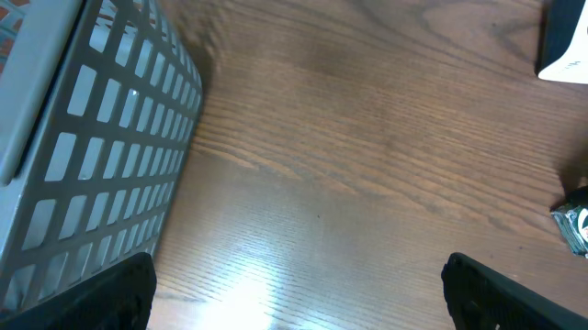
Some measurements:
| sensor-to-point 73,96 distance | 6.4 in. |
| point 382,44 camera depth | 15.5 in. |
| point 371,160 camera distance | 15.3 in. |
| point-to-point distance point 371,160–point 317,70 | 5.5 in. |
| distance from point 382,44 to point 251,33 | 6.9 in. |
